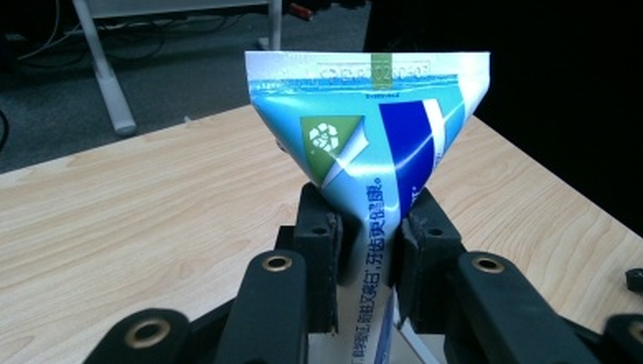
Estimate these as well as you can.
**Need the farther of the spot at 4,68 and the spot at 543,287 from the camera.**
the spot at 4,68

**Need the farther of the spot at 340,109 and the spot at 333,14 from the camera.**
the spot at 333,14

**Need the farther of the spot at 348,242 and the spot at 27,233 from the camera.**
the spot at 27,233

**I'd like the distance from the camera to the spot at 109,33.**
169.0 centimetres

**Between the spot at 109,33 and the spot at 340,109, how far is it?**
200.6 centimetres

